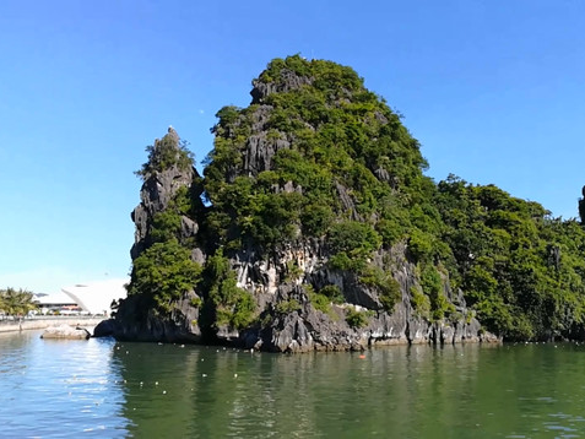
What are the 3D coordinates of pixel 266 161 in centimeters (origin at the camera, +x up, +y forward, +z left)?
(627, 6317, 276)

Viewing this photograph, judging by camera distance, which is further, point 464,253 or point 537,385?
point 464,253

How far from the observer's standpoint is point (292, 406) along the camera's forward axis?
22.9 meters

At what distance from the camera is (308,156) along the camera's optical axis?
6485cm

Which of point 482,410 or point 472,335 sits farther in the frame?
point 472,335

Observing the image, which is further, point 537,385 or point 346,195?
point 346,195

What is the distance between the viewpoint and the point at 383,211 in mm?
63465

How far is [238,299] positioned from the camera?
181ft

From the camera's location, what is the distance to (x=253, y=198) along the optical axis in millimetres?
59198

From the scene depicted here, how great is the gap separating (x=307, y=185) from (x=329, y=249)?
7.40 meters

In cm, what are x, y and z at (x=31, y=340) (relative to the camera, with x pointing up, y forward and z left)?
(-1288, 6338, 2784)

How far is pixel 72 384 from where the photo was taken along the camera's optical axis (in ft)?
95.8

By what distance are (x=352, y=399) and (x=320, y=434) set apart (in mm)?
6611

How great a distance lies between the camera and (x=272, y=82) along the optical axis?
7804 cm

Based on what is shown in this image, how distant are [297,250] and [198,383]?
29145 mm

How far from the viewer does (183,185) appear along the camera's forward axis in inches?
2799

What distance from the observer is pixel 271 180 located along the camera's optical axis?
5996cm

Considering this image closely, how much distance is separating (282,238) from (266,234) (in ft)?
5.64

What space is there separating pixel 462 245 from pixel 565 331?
53.6 ft

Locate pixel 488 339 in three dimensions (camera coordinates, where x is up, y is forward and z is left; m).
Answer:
(-13.09, 63.67, -21.49)

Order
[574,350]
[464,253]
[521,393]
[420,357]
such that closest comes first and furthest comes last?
[521,393] → [420,357] → [574,350] → [464,253]

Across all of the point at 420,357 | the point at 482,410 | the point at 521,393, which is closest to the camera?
the point at 482,410

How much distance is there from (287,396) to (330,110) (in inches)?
2002
